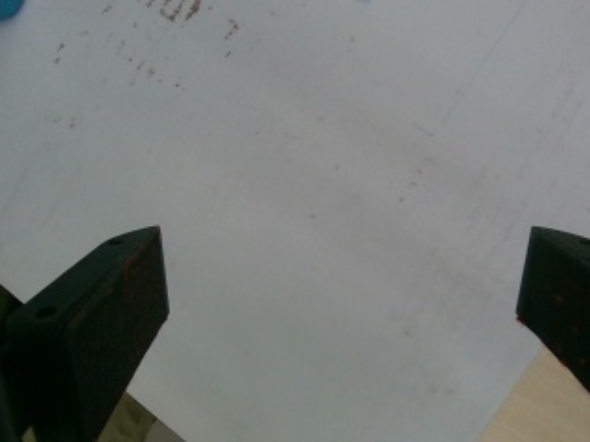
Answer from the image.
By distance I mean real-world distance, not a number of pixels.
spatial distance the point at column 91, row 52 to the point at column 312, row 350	11.5 inches
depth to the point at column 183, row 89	12.3 inches
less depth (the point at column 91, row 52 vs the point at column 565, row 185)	the point at column 565, row 185
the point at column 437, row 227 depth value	10.8 inches
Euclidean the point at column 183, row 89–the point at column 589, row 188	11.8 inches
